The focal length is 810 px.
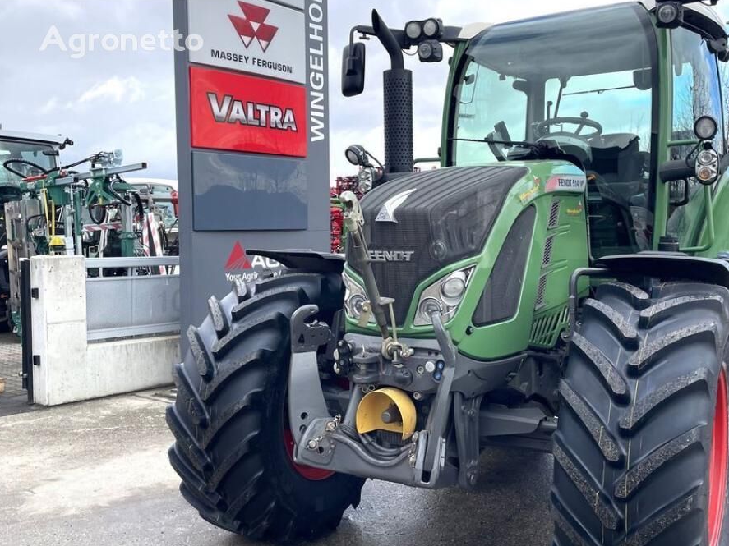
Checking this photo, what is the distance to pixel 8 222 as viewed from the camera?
937 cm

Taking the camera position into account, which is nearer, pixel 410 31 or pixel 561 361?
pixel 561 361

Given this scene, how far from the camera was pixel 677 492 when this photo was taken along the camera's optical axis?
7.64ft

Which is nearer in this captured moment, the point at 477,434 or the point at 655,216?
the point at 477,434

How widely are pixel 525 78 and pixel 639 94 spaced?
57cm

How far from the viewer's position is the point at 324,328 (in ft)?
10.7

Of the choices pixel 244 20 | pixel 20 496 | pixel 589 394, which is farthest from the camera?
pixel 244 20

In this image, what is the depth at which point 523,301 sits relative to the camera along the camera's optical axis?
122 inches

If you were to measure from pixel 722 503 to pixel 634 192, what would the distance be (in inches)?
57.9

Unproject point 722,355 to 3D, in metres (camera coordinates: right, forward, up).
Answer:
(1.18, 2.60, -0.27)

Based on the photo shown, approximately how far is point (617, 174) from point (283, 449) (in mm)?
1995

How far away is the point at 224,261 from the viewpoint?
7.04m

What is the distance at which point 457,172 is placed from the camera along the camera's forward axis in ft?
10.9

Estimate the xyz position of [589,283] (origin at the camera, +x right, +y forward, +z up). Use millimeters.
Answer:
(994, 3516, -47)

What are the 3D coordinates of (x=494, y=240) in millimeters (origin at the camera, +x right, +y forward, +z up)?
(486, 2992, 120)

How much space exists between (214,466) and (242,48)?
4787mm

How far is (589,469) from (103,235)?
363 inches

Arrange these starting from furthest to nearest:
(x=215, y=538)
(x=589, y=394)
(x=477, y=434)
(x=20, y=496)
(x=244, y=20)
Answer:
(x=244, y=20) > (x=20, y=496) > (x=215, y=538) > (x=477, y=434) > (x=589, y=394)

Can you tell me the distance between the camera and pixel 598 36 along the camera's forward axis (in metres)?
3.79

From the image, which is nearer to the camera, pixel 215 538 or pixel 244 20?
pixel 215 538

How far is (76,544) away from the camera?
3.63m

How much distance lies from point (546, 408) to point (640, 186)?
1204 millimetres

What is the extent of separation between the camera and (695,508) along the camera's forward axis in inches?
91.2
